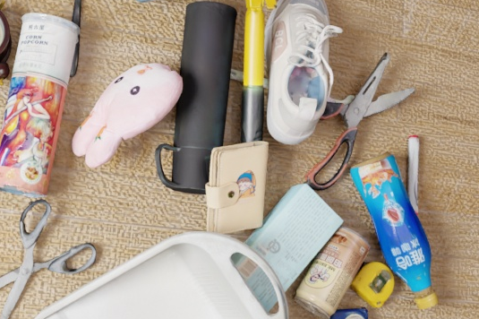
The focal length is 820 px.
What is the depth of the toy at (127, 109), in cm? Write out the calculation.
Edge pixels: (72, 152), (176, 71)
Actual size across the view ≈ 16.2 cm
Size in the image = √((176 − 72)² + (152 − 71)²) = 132 px
Distance from the camera = focal length × actual size ÷ size in the image = 820 × 16.2 ÷ 132 = 100.6 cm
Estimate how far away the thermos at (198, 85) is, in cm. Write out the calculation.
Edge pixels: (220, 3), (180, 191)
Actual size across the view ≈ 24.8 cm
Size in the image = √((220 − 180)² + (191 − 3)²) = 192 px
Distance from the camera = focal length × actual size ÷ size in the image = 820 × 24.8 ÷ 192 = 105.9 cm
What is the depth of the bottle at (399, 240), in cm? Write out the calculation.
Edge pixels: (370, 161), (430, 307)
Actual size across the view ≈ 21.8 cm
Size in the image = √((430 − 370)² + (307 − 161)²) = 158 px
Distance from the camera = focal length × actual size ÷ size in the image = 820 × 21.8 ÷ 158 = 113.1 cm
